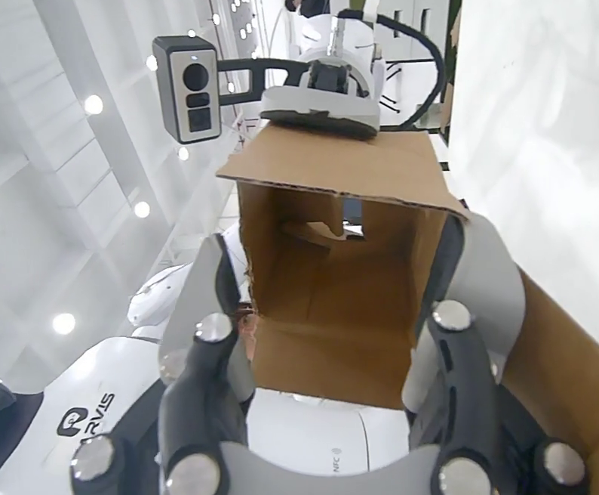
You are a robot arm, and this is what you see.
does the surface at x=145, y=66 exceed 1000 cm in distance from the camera nope
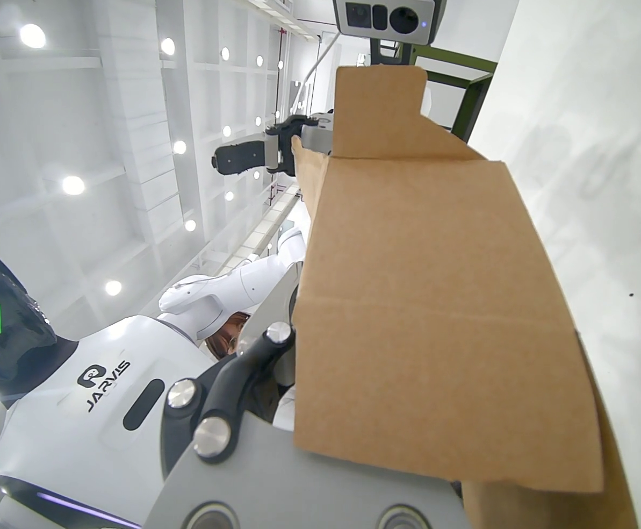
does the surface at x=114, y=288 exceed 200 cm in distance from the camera yep
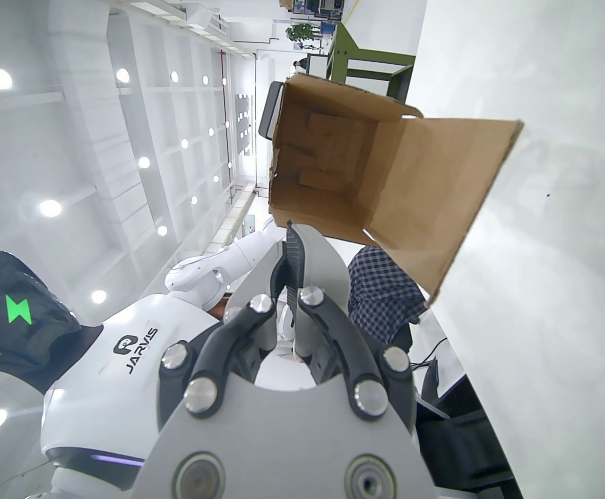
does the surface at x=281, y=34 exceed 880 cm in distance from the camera nope
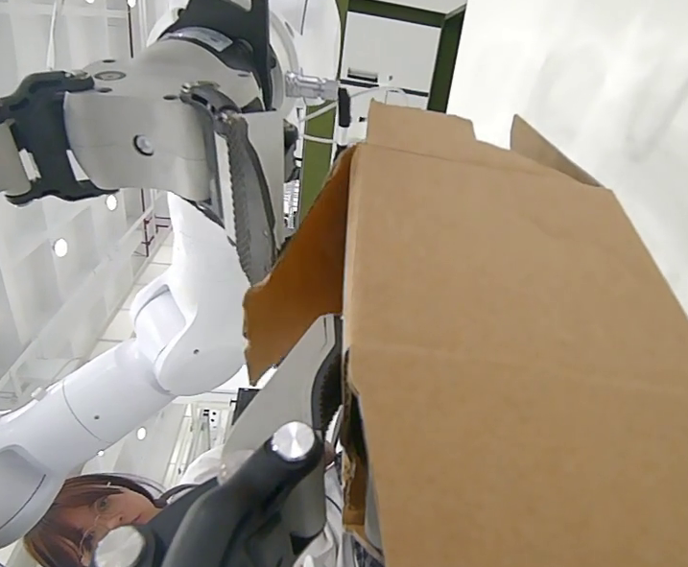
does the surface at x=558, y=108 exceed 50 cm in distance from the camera nope
